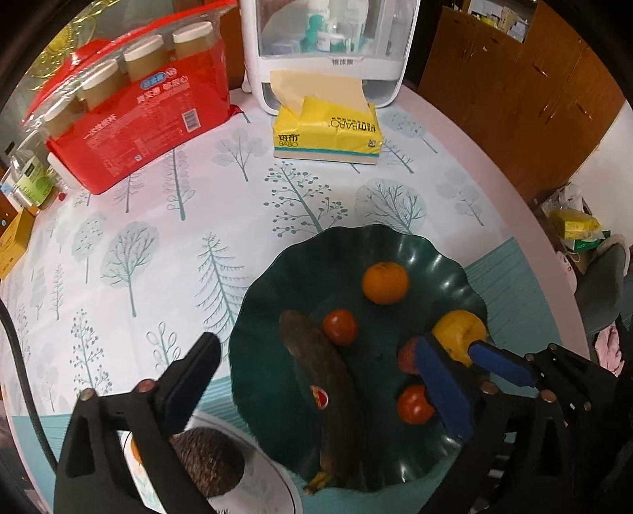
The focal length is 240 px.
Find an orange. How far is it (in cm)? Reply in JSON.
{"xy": [385, 280], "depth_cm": 19.5}
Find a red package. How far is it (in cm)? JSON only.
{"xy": [146, 97], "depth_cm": 19.6}
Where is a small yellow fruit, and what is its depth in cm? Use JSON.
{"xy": [458, 329], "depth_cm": 16.3}
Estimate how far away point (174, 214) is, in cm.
25.3
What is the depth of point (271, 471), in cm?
15.5
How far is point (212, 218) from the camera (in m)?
0.252
